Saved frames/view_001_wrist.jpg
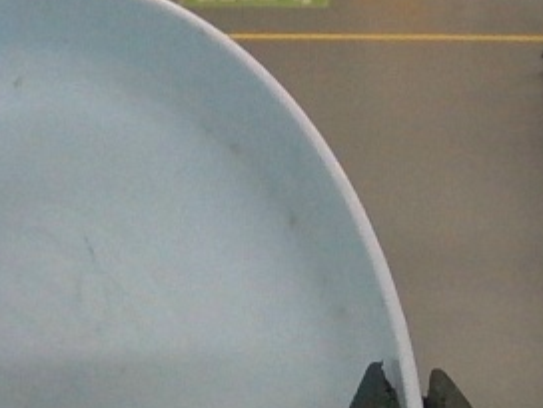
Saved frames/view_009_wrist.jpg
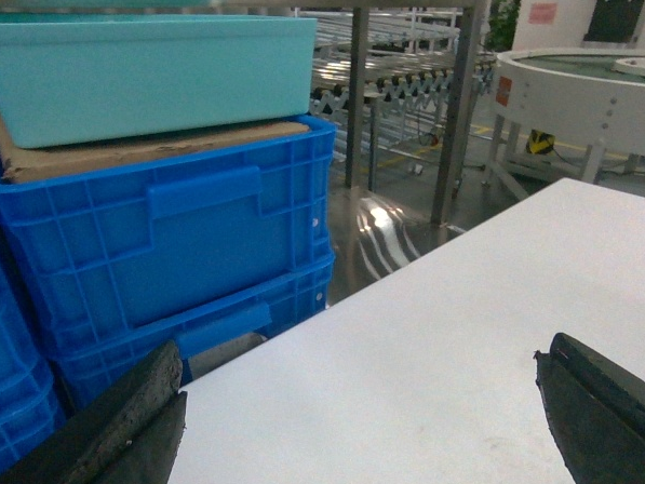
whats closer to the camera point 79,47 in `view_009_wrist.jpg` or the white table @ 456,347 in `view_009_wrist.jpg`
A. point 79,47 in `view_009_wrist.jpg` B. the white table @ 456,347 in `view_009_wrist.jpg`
A.
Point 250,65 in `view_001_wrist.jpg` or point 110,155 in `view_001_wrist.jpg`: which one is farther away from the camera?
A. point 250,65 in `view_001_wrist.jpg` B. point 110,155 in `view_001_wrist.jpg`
B.
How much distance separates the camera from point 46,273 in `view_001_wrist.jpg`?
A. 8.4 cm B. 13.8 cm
B.
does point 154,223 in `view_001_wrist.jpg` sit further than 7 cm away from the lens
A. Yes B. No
A.
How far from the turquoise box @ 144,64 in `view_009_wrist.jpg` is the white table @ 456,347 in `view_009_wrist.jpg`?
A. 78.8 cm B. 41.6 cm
B.
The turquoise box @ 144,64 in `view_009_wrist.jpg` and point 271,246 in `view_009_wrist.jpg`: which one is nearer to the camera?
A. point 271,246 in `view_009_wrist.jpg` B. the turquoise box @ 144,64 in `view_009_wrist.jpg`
B.
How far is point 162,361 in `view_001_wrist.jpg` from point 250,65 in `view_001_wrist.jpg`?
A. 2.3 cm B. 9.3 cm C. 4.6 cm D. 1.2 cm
C.
